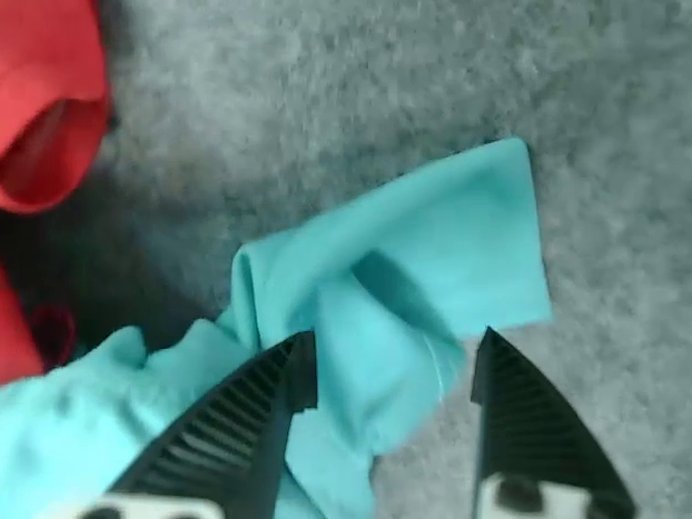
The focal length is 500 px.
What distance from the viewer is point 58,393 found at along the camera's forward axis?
10.2 cm

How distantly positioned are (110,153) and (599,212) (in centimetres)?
15.4

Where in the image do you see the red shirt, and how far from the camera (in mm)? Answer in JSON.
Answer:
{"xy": [40, 103], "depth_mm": 113}

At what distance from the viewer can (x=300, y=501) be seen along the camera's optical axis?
0.155m

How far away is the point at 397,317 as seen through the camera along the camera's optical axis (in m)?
0.143

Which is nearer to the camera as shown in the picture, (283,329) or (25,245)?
(283,329)

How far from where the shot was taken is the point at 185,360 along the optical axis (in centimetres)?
11.6

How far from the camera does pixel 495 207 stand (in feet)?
0.490

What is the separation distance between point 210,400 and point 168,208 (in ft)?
0.281

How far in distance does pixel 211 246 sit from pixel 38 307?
70 millimetres

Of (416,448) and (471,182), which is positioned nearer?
(471,182)

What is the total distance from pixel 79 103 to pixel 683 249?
182 mm

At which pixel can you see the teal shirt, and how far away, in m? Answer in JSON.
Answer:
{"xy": [436, 249], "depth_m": 0.153}

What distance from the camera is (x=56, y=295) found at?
17.8 cm

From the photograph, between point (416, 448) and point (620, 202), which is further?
point (416, 448)

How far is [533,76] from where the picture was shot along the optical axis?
0.145 metres

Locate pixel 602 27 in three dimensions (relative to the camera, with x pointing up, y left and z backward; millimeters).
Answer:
(64, -71, -140)

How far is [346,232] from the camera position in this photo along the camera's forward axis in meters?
0.139

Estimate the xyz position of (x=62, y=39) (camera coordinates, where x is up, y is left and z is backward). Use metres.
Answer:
(0.058, 0.075, -0.133)
